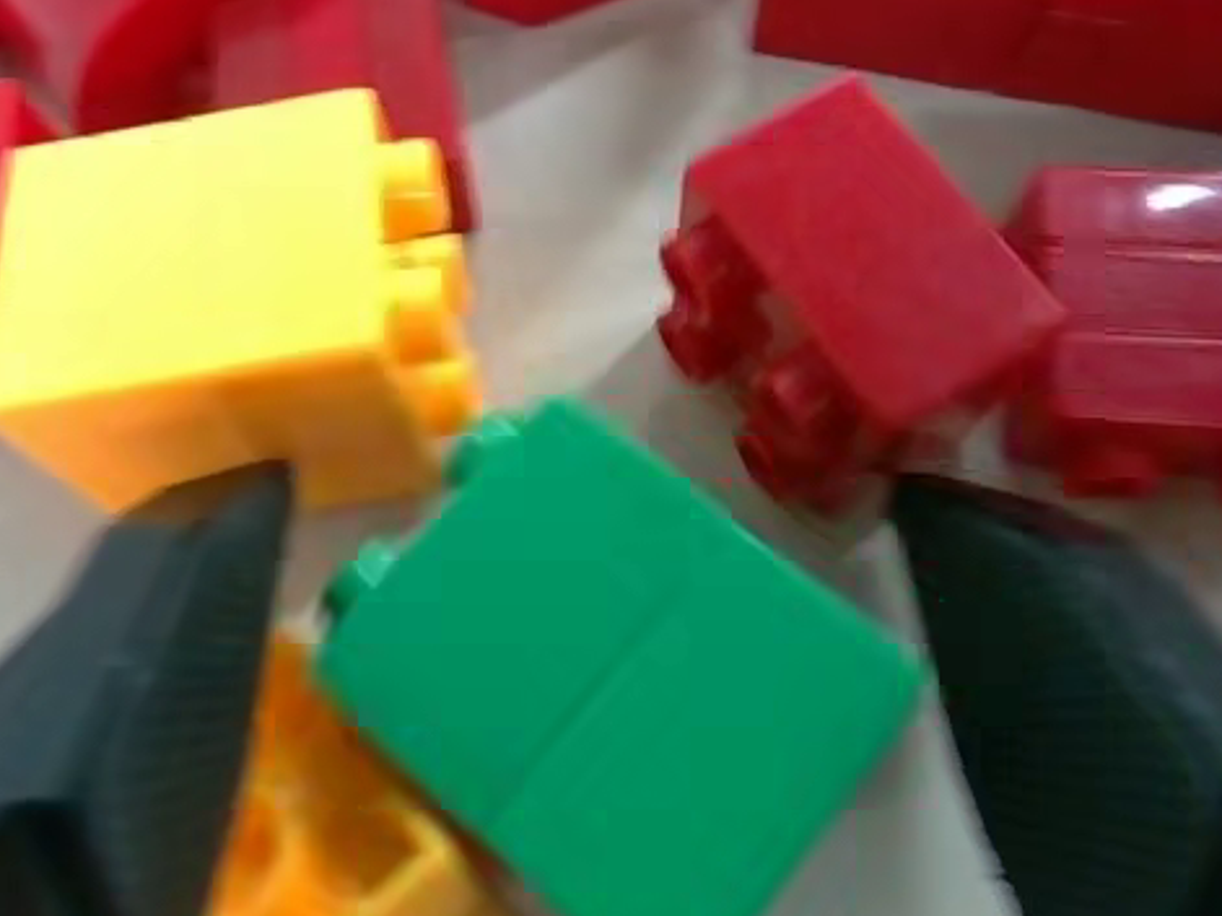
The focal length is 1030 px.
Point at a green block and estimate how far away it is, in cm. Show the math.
Pixel: (618, 722)
Edges: (418, 530), (809, 847)
Size in pixels = √((809 − 418)² + (847 − 530)²) = 503 px
Real size ≈ 4.0 cm
Distance from the camera = focal length × real size ÷ size in pixels = 1030 × 4.0 ÷ 503 = 8.2 cm
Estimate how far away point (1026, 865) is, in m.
0.08
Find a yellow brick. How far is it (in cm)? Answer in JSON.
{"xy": [214, 294], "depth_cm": 9.1}
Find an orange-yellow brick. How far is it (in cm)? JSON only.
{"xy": [333, 888], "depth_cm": 8.4}
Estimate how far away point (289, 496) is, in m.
0.10
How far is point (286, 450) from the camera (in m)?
0.10
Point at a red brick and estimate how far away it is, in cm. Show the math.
Pixel: (860, 307)
Edges: (734, 138), (935, 433)
Size in pixels = √((935 − 734)² + (433 − 138)²) = 357 px
Real size ≈ 3.4 cm
Distance from the camera = focal length × real size ÷ size in pixels = 1030 × 3.4 ÷ 357 = 9.8 cm
